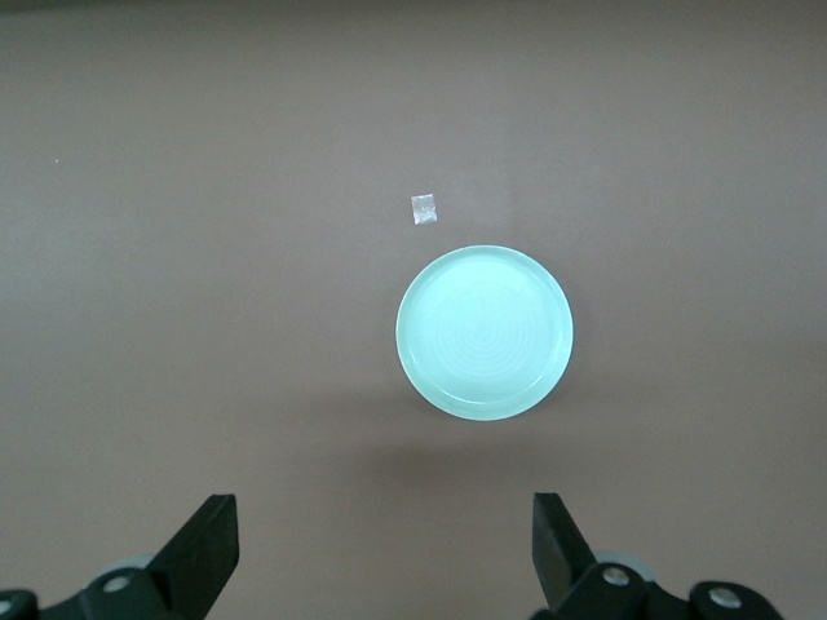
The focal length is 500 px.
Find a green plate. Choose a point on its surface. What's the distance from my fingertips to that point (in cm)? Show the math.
Where the fingertips would meet: at (386, 504), depth ≈ 16.4 cm
Green plate: at (483, 322), depth ≈ 53.0 cm
Forward = object depth − fingertip depth = 53.0 − 16.4 = 36.6 cm
Right of the fingertips ≈ 8.0 cm
Down from the fingertips ≈ -5.5 cm
Distance = √(forward² + right² + down²) = √(36.6² + 8.0² + (-5.5)²) = 37.9 cm
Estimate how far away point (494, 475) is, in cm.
55.2
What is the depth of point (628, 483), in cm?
54.1
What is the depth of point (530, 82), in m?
0.512
